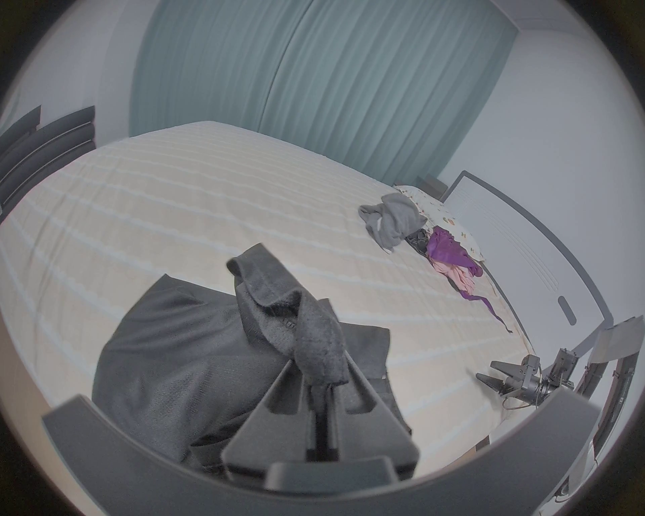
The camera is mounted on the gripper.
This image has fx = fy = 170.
Which sits further from the lens, the spot at pixel <308, 284> or the spot at pixel <407, 205>?
the spot at pixel <407, 205>

Tell me which of the spot at pixel <398, 332> and the spot at pixel <383, 222> is more distant from the lens.
the spot at pixel <383, 222>

The spot at pixel <370, 166> closer than 900 millimeters to the lens?
nope

How far is the spot at pixel <398, 332> to the spot at pixel <308, 284> in mm?
approx. 184 millimeters

Give me the range from the camera to the spot at pixel <370, 299>. [mm]
approx. 312 millimeters

Report the depth value at the spot at pixel <177, 375>. [mm]
approx. 104 millimeters

Please estimate how far the spot at pixel <177, 375> lies from the spot at pixel <370, 166>. [mm]
approx. 1731 millimeters

how far between the spot at pixel <370, 299> and the spot at pixel <383, 222>
[mm]
approx. 248 millimeters

